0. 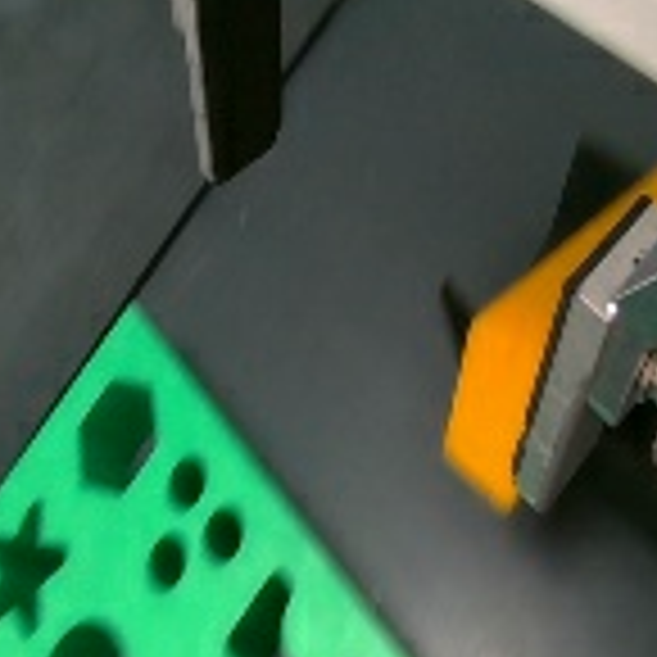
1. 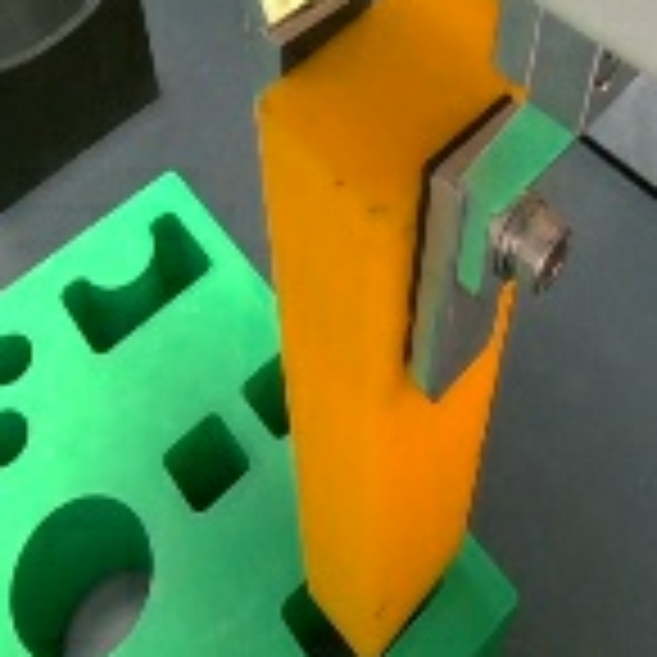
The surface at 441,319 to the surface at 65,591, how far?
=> The distance is about 22.7 cm.
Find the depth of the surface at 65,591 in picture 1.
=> 29.3 cm or so.
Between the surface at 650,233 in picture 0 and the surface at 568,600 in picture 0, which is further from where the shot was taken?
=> That's the surface at 568,600 in picture 0.
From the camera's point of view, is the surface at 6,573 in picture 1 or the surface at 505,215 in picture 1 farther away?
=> The surface at 6,573 in picture 1 is the more distant one.
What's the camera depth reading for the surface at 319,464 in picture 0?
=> Depth: 39.4 cm.
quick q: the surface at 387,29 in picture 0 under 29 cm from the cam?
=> No
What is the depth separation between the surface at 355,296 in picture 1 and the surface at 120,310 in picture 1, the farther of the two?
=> My estimate is 20.4 cm.
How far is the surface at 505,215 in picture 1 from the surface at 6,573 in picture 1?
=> Looks like 22.4 cm.
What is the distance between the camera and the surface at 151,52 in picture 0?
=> Somewhere near 46.7 cm.
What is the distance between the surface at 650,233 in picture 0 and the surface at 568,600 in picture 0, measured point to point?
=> approx 25.8 cm
